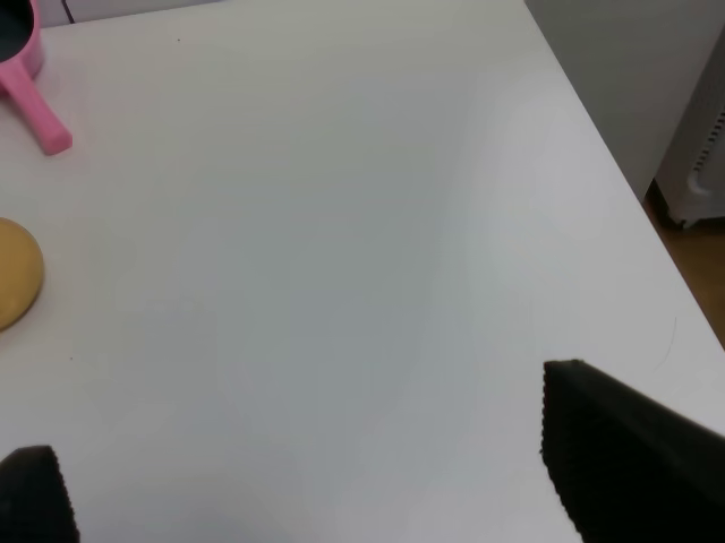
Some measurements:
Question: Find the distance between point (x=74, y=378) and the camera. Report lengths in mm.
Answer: Around 414 mm.

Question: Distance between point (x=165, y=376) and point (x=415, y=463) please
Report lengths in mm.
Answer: Around 157 mm.

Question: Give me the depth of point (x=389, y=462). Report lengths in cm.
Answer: Around 38.6 cm.

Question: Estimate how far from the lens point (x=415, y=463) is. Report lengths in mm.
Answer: Around 386 mm.

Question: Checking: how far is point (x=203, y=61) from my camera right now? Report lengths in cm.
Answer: Around 62.1 cm.

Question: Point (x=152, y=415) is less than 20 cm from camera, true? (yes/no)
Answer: No.

